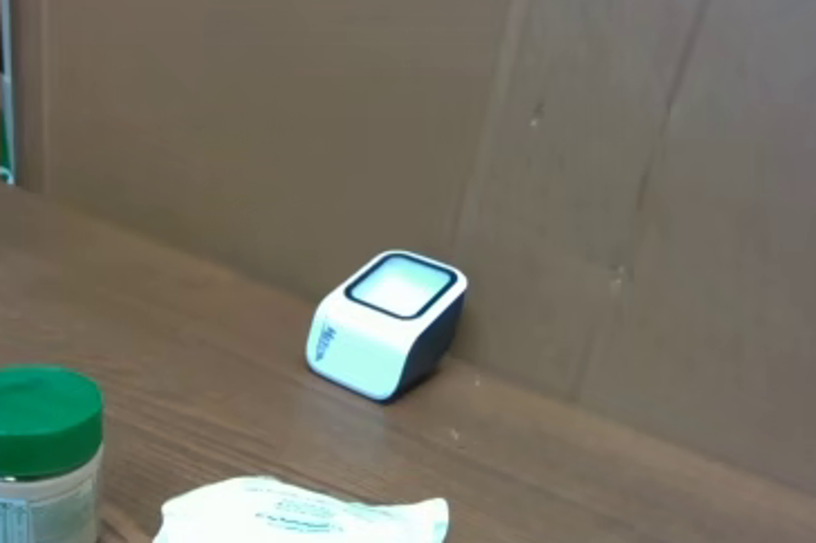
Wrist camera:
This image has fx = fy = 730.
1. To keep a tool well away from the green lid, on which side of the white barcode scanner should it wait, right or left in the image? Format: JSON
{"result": "right"}
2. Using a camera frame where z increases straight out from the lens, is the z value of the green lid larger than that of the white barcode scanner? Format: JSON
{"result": "no"}
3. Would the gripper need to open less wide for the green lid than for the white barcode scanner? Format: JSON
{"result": "yes"}
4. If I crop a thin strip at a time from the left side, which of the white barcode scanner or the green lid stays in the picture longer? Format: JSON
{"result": "the white barcode scanner"}
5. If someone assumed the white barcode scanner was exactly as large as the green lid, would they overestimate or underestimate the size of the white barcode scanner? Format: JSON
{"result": "underestimate"}
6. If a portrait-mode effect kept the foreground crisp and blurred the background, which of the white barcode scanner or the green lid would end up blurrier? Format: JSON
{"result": "the white barcode scanner"}
